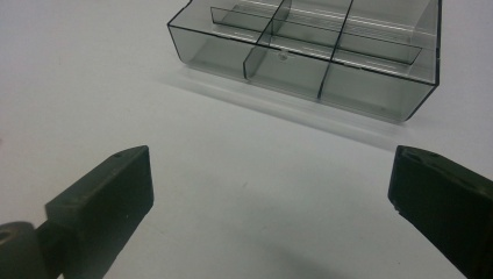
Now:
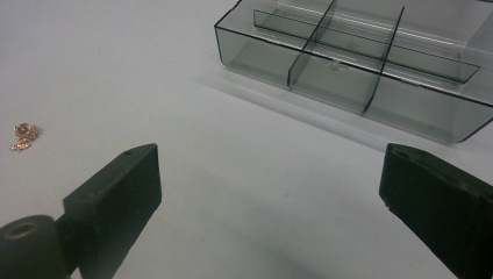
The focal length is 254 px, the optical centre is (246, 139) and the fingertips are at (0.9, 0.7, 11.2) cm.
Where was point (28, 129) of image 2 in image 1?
out of view
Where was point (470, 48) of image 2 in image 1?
[417, 31]
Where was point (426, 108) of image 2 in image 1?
[377, 91]
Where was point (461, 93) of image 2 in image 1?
[408, 74]
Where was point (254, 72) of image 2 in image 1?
[213, 68]
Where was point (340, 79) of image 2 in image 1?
[295, 69]
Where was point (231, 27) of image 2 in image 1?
[186, 25]
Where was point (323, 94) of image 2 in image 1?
[280, 84]
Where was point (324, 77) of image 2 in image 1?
[280, 68]
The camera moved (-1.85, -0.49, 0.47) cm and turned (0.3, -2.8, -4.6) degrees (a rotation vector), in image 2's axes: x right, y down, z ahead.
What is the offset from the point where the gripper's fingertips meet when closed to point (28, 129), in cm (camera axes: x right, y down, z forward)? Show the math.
Match in image 1: out of view, so can't triangulate
Depth ≈ 19.0 cm
Right of the camera ≈ -16.5 cm
Down from the camera ≈ -0.8 cm
Offset = (right, down, depth) − fingertips = (-16.5, -0.8, 19.0) − (0.9, 0.7, 11.2) = (-17.4, -1.5, 7.8) cm
Would the fingertips close on that exact spot? no
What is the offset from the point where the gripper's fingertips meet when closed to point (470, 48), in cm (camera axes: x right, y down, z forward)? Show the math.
Match in image 1: (417, 31)
Lens distortion: small
With the camera's turn undone = (417, 31) rotated by (-0.3, 2.8, 4.6) degrees = (444, 44)
Shift in x = 444 − 470 = -26 px
Pixels from centre = 444 − 246 = 198 px
Depth = (focal length × move right − pixels from centre × move ahead) ÷ shift = (254 × (-1.85) − 198 × 0.47) ÷ (-26) = (-469.9 − 93.06) ÷ (-26) = -562.96 ÷ (-26) = 21.7 cm
Right of the camera ≈ 19.4 cm
Down from the camera ≈ -7.9 cm
Offset = (right, down, depth) − fingertips = (19.4, -7.9, 21.7) − (0.9, 0.7, 11.2) = (18.5, -8.6, 10.5) cm
Would the fingertips close on that exact spot? no
